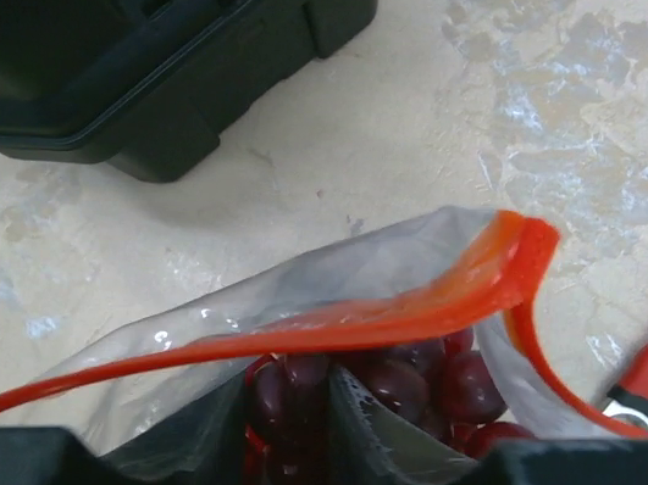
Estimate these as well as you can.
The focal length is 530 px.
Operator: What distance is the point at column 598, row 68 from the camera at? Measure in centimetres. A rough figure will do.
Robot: The range from the camera to the point at column 598, row 68 is 29 centimetres.
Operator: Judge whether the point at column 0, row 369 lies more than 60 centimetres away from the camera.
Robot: No.
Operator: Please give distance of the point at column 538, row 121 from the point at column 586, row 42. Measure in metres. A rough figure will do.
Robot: From the point at column 538, row 121 to the point at column 586, row 42 it is 0.05 metres.
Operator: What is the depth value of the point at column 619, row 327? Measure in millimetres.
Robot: The point at column 619, row 327 lies at roughly 263 millimetres from the camera.
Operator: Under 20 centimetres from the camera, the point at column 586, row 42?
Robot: No.
